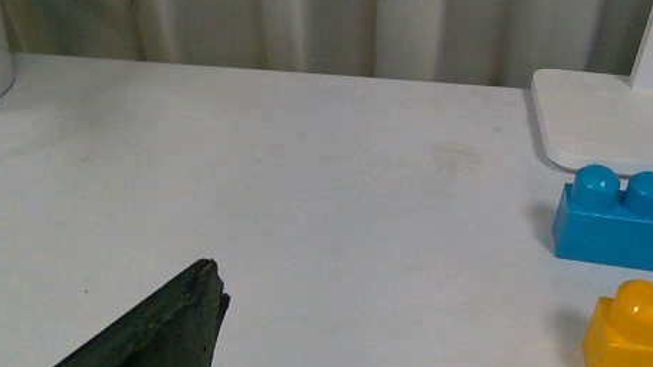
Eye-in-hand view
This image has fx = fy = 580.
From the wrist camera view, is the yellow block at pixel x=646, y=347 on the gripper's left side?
Nope.
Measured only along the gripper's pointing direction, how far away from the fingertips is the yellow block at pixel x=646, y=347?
Estimated 10.8 cm.
